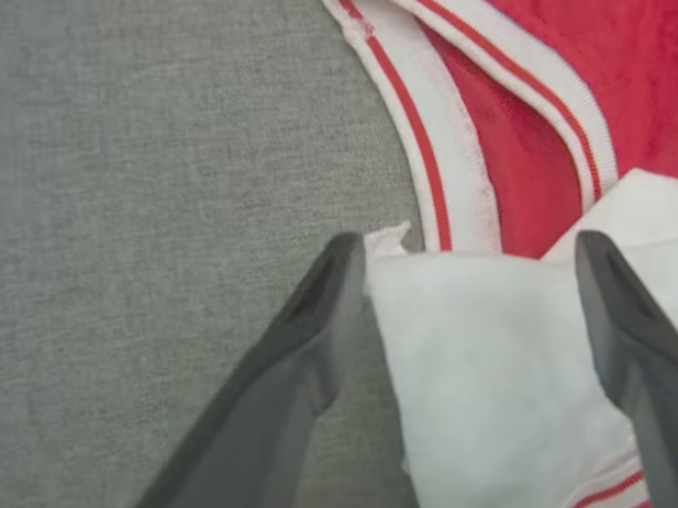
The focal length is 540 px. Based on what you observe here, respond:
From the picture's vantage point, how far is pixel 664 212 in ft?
0.452

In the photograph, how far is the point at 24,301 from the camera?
160 mm

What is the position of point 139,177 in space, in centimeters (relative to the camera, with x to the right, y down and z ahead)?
(-5.5, -2.2, 16.3)

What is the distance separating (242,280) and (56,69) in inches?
3.32

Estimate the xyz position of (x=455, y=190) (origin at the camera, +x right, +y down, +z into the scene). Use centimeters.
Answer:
(3.4, -1.9, 15.4)

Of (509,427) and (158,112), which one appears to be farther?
(158,112)

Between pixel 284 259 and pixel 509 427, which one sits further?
pixel 284 259

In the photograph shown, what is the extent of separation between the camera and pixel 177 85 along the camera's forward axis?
0.167m

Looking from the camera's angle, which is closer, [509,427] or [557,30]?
[509,427]

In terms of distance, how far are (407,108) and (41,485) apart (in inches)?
5.55

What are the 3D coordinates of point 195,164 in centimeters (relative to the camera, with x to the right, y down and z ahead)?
(-4.0, -2.6, 16.2)

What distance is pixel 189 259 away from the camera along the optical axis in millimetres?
159

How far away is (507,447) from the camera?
12.4cm

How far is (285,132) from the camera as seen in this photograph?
162 mm

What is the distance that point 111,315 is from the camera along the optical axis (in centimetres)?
15.9

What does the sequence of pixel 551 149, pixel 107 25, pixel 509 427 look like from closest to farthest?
pixel 509 427
pixel 551 149
pixel 107 25

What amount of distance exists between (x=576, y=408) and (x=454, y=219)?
0.061 m

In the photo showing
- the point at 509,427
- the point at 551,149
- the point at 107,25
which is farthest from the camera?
the point at 107,25

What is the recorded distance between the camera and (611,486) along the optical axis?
13.3 centimetres

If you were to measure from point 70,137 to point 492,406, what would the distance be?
5.42 inches

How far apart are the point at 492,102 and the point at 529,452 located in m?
0.100

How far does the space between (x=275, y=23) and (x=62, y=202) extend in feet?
0.262

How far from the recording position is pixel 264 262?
6.20 inches
